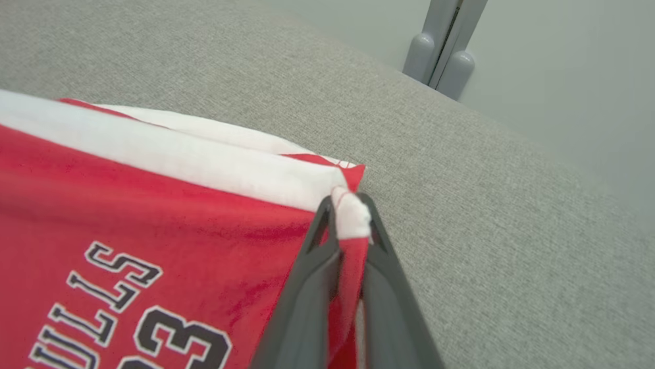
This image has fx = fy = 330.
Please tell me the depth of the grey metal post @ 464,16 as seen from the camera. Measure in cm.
45.6
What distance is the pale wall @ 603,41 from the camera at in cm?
37.1
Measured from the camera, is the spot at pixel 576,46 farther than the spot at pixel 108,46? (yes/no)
Yes
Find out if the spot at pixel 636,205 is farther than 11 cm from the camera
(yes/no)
Yes
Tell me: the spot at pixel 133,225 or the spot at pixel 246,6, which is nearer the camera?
spot at pixel 133,225
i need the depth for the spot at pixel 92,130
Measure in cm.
14.2
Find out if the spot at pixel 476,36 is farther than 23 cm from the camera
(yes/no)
Yes
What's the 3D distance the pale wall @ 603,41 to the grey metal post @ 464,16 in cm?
17.4
